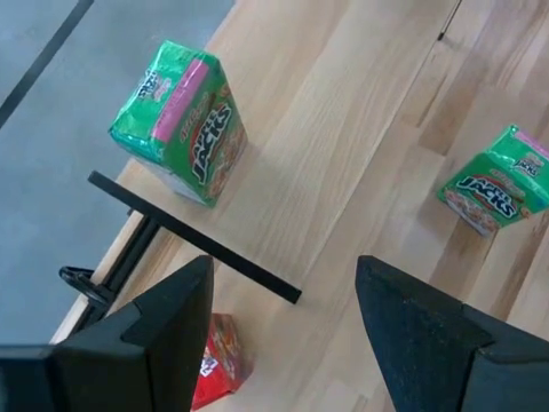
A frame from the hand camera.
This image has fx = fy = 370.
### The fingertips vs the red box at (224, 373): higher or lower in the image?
Higher

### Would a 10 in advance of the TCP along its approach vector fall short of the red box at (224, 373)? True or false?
False

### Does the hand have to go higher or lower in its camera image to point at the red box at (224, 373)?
down

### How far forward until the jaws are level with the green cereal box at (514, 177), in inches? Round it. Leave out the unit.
9

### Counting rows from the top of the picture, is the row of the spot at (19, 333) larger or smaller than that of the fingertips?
Larger

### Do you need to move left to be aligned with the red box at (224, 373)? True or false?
True

